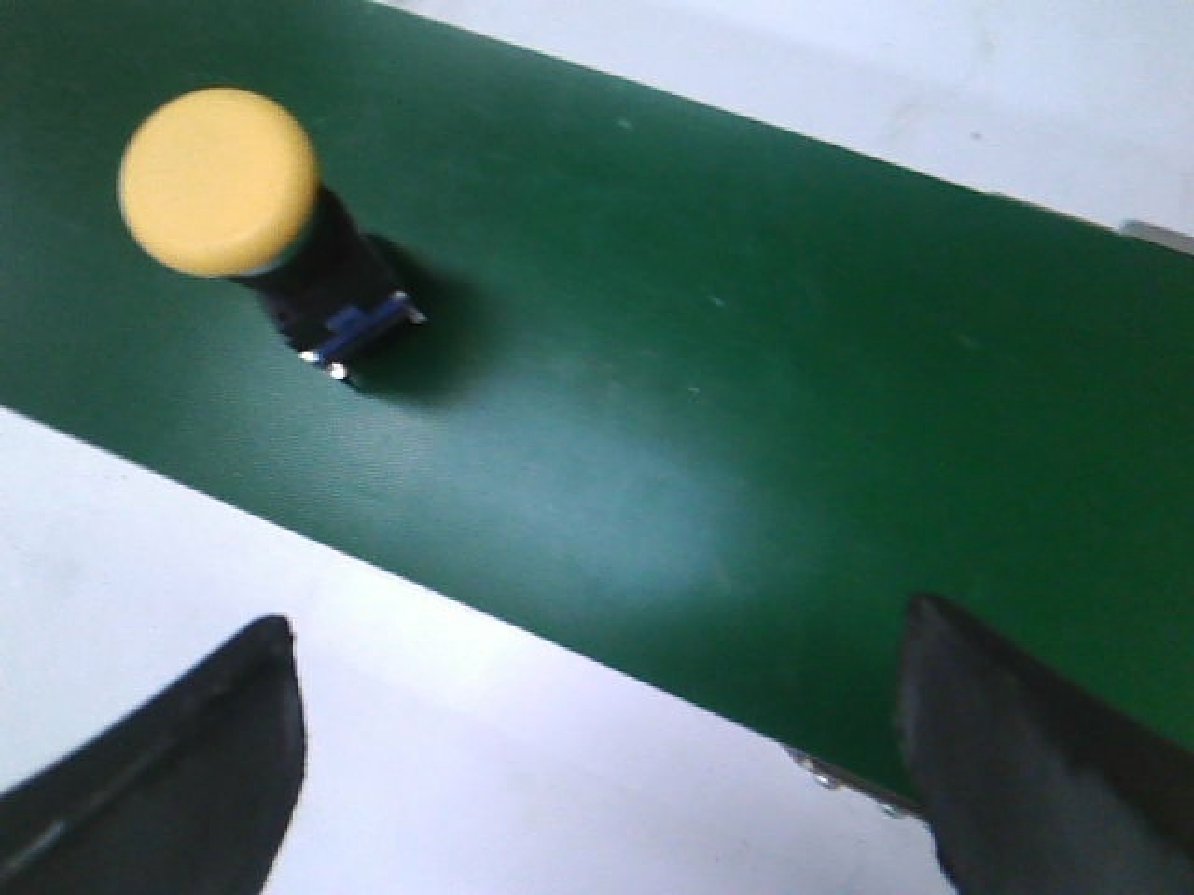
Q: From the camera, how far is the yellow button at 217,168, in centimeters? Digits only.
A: 16.4
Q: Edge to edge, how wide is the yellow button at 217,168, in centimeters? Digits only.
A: 3.5
